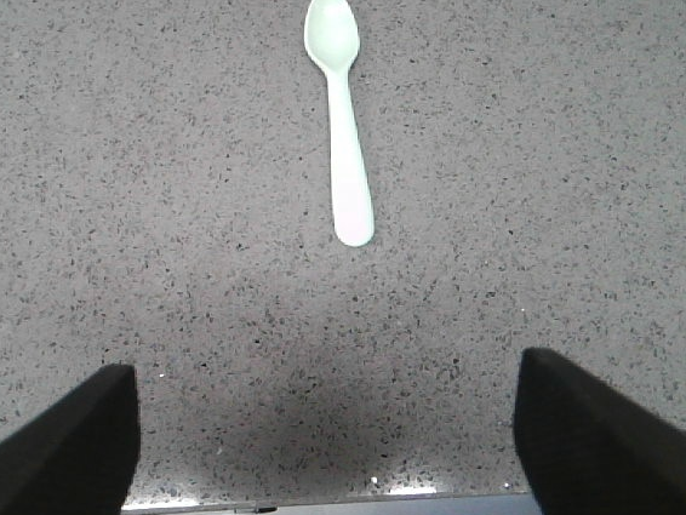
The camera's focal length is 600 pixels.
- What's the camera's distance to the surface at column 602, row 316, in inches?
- The surface at column 602, row 316 sits about 12.7 in away.
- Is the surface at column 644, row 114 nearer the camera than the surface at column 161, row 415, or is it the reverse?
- The surface at column 161, row 415 is the nearer one.
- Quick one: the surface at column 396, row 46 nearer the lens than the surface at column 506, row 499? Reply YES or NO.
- NO
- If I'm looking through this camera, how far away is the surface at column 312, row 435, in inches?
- The camera is 11.5 in from the surface at column 312, row 435.
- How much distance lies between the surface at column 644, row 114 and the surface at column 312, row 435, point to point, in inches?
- Around 10.5 in.
